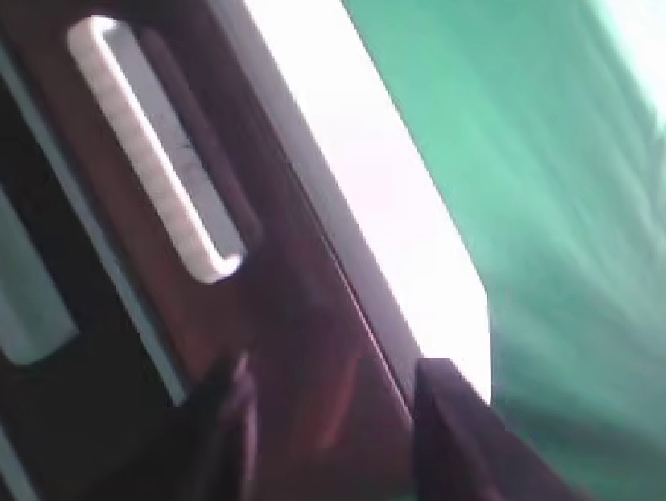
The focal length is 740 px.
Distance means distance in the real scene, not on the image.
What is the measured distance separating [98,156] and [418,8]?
25.7 cm

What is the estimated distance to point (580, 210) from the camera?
48.4 cm

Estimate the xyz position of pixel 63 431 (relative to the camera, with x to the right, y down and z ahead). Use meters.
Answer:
(-0.114, 0.076, 0.327)

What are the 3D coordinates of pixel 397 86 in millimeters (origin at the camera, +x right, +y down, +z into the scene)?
(43, -108, 484)

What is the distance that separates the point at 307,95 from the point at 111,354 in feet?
0.44

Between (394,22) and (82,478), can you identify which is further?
(394,22)

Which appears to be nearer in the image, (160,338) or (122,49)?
(122,49)

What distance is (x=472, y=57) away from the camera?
18.59 inches

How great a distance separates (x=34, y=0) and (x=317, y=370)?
18.4 cm

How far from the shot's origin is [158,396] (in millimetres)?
315

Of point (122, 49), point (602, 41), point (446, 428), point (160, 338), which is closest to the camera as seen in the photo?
point (446, 428)

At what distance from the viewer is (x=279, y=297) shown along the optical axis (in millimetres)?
295

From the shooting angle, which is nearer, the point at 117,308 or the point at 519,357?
the point at 117,308

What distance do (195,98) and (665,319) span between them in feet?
1.15

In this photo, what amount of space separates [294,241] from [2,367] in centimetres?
14.1

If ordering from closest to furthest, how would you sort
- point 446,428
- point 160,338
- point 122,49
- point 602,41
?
point 446,428 → point 122,49 → point 160,338 → point 602,41

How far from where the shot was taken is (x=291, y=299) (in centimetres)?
29.4

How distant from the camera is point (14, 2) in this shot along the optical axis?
293 mm

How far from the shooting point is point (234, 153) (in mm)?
286

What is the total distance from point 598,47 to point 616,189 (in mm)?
91

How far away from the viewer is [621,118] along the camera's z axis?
46.8cm

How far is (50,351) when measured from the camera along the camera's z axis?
0.32 meters

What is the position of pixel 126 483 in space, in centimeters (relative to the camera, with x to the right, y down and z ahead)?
(-2.2, 2.4, 8.1)
